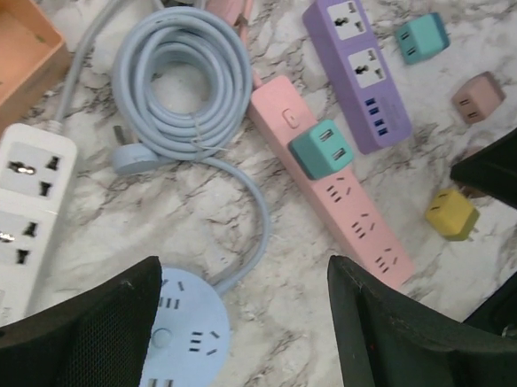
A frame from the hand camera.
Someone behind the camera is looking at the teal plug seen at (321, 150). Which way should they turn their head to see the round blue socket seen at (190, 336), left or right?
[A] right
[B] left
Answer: [B]
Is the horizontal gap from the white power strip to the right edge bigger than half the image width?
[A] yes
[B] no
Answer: [A]
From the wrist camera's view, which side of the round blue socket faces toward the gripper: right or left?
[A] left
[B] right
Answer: [B]
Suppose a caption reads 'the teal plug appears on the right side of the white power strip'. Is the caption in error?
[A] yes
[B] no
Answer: [B]
